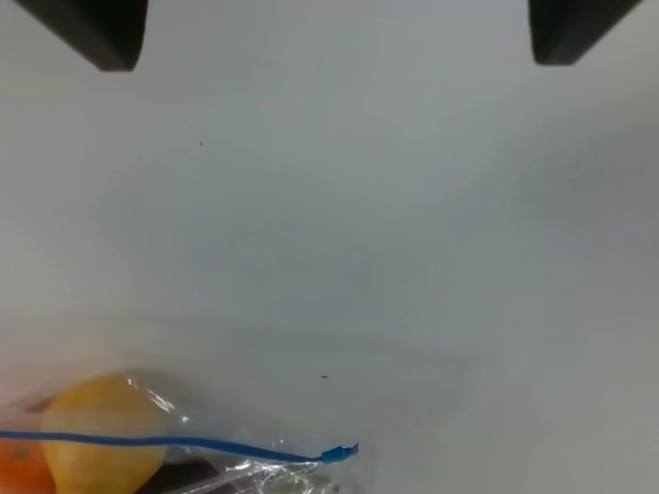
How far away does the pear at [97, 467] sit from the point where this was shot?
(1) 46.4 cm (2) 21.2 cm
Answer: 1
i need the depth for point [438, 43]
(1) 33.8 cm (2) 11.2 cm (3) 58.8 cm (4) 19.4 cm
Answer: 1
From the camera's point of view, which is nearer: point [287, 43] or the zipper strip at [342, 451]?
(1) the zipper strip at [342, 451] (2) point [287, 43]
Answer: 2
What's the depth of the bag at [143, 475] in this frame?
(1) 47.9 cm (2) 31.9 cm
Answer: 1
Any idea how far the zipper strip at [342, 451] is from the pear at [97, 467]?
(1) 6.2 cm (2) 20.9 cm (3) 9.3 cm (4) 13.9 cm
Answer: 4
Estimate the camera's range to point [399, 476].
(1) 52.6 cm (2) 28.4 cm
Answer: 1
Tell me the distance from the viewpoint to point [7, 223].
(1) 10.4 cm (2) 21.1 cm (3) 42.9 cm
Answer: 3
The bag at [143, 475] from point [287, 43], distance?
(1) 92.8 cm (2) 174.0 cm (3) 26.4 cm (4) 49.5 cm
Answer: 3
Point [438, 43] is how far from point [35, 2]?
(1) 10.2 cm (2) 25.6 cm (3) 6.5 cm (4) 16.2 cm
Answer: 2
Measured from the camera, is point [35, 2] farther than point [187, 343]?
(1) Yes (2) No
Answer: 2
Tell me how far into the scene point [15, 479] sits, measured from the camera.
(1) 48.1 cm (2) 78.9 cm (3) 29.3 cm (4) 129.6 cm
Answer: 1
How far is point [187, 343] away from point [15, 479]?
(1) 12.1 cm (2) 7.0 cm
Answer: 1
